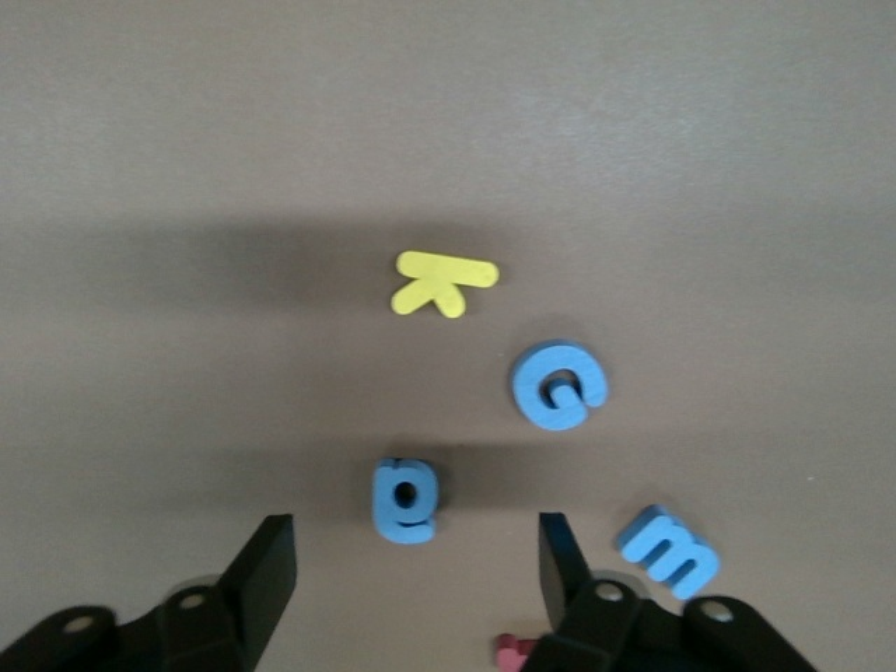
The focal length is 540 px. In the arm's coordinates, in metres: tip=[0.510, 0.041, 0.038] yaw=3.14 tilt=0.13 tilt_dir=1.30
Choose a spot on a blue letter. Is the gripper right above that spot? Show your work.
Blue letter: at (406, 497)
Spot straight below the gripper: (424, 472)
Offset right in the image ~ -0.007 m
Offset up in the image ~ -0.014 m
Image right, in the arm's axes = (cos(yaw), sin(yaw)) = (cos(3.14), sin(3.14)) = (-1.000, 0.002)
Image up, in the arm's axes = (-sin(yaw), cos(yaw)) = (-0.002, -1.000)
Move = offset right * image right + offset up * image up = -0.007 * (-1.000, 0.002) + (-0.014) * (-0.002, -1.000) = (0.007, 0.014) m
Goal = tip + move = (0.510, 0.041) + (0.007, 0.014) = (0.517, 0.055) m
Length of the move = sqrt(0.007**2 + 0.014**2) = 0.016 m
Lined up (within 0.02 m)? 0.016 < 0.02, so yes
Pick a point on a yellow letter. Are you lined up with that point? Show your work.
Yellow letter: at (443, 283)
Spot straight below the gripper: (424, 472)
Offset right in the image ~ 0.009 m
Offset up in the image ~ 0.071 m
Image right, in the arm's axes = (cos(yaw), sin(yaw)) = (cos(3.14), sin(3.14)) = (-1.000, 0.002)
Image up, in the arm's axes = (-sin(yaw), cos(yaw)) = (-0.002, -1.000)
Move = offset right * image right + offset up * image up = 0.009 * (-1.000, 0.002) + 0.071 * (-0.002, -1.000) = (-0.009, -0.071) m
Goal = tip + move = (0.510, 0.041) + (-0.009, -0.071) = (0.501, -0.030) m
Length of the move = sqrt((-0.009)**2 + (-0.071)**2) = 0.072 m
Lined up (within 0.02 m)? 0.072 >= 0.02, so no
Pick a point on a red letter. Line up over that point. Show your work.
Red letter: at (515, 650)
Spot straight below the gripper: (424, 472)
Offset right in the image ~ 0.036 m
Offset up in the image ~ -0.084 m
Image right, in the arm's axes = (cos(yaw), sin(yaw)) = (cos(3.14), sin(3.14)) = (-1.000, 0.002)
Image up, in the arm's axes = (-sin(yaw), cos(yaw)) = (-0.002, -1.000)
Move = offset right * image right + offset up * image up = 0.036 * (-1.000, 0.002) + (-0.084) * (-0.002, -1.000) = (-0.036, 0.084) m
Goal = tip + move = (0.510, 0.041) + (-0.036, 0.084) = (0.474, 0.125) m
Length of the move = sqrt((-0.036)**2 + 0.084**2) = 0.091 m
Lined up before the move (within 0.02 m)? 0.091 >= 0.02, so no
